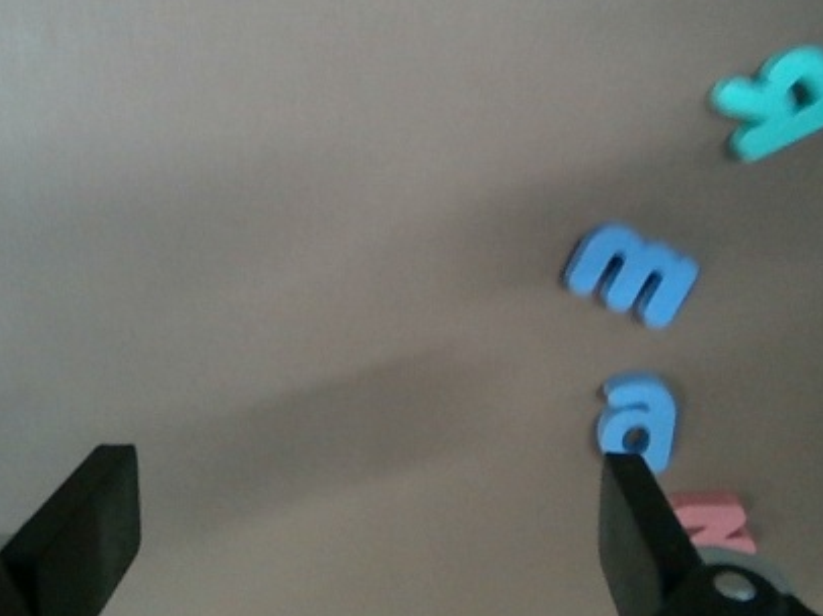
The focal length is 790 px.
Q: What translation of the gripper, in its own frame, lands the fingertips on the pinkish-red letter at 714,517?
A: right: 112 mm / down: 59 mm / forward: 101 mm
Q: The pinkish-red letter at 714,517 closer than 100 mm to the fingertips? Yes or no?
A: no
